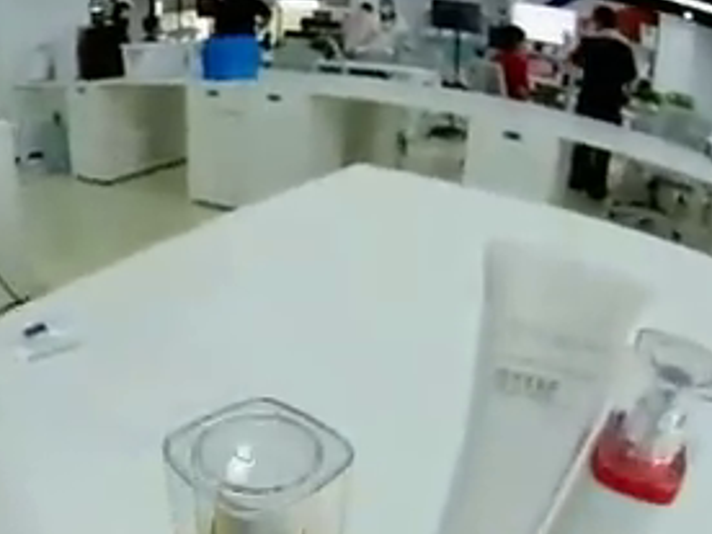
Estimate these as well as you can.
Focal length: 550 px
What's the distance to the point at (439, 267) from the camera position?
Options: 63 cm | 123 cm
63 cm
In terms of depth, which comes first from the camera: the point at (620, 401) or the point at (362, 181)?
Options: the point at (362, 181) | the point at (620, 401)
the point at (620, 401)
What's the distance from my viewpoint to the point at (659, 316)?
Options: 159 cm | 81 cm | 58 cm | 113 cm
58 cm
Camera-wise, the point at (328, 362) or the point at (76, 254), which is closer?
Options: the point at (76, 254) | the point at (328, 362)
the point at (328, 362)
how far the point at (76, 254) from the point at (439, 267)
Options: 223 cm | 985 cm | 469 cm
223 cm
